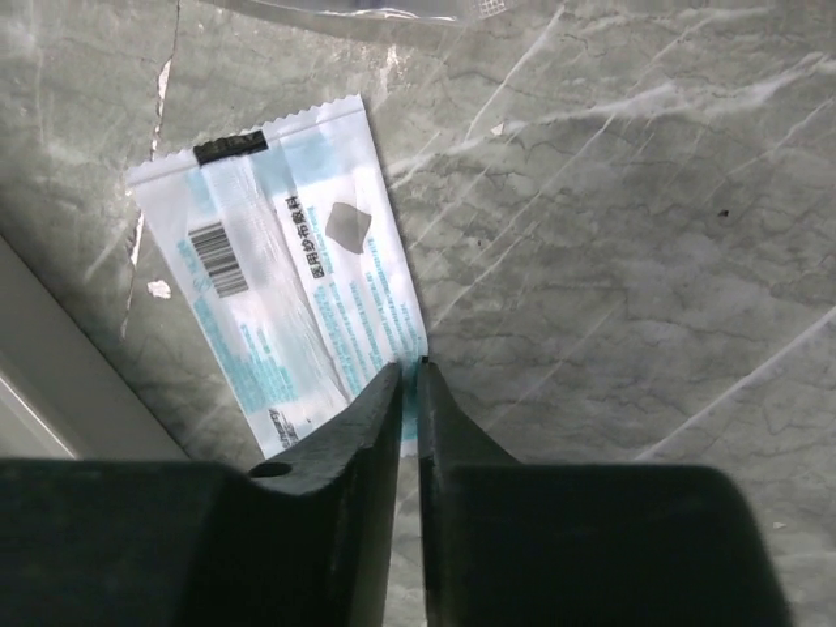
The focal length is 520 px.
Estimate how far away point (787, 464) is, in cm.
15.1
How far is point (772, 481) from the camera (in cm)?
15.4
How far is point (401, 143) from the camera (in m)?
0.130
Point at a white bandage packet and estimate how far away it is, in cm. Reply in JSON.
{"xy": [271, 221], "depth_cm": 13.9}
